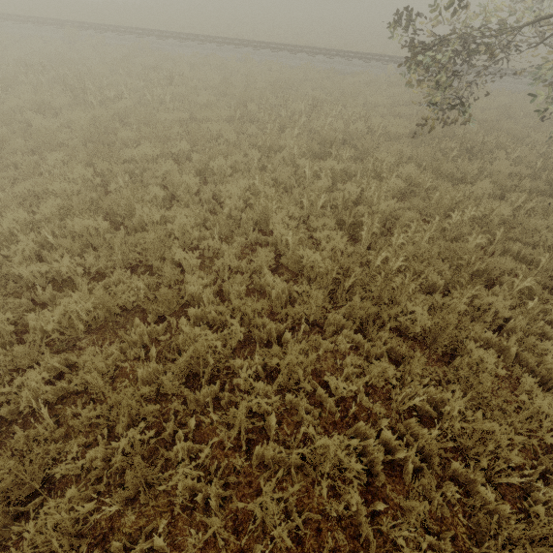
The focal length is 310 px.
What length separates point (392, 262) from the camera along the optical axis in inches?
209

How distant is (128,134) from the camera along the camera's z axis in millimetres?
8338

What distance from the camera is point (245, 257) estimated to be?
19.3 ft

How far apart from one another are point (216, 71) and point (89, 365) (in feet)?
50.6

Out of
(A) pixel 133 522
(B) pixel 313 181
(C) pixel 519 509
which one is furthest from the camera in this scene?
(B) pixel 313 181

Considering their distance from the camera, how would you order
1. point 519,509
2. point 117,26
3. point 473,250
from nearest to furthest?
point 519,509 < point 473,250 < point 117,26

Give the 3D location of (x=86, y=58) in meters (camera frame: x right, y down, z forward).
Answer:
(-9.41, -10.81, 14.97)

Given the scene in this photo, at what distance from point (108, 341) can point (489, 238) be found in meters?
7.13

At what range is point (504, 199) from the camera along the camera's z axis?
8197 mm

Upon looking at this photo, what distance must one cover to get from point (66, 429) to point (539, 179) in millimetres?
11555

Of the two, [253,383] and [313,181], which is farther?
[313,181]

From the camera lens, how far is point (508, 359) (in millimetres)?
4571

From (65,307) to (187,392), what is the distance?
87.4 inches

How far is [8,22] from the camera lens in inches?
702

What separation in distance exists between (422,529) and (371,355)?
1868mm

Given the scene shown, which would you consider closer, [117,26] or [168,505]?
[168,505]

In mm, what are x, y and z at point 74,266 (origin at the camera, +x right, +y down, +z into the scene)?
(-3264, -164, 4982)

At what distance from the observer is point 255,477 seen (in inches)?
134

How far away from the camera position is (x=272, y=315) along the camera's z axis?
4965 millimetres

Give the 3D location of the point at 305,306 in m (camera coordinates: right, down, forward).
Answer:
(0.44, 0.45, 4.73)

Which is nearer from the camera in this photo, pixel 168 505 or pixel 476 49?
pixel 168 505

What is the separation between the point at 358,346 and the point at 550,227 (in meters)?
5.66

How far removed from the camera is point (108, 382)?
12.9 ft
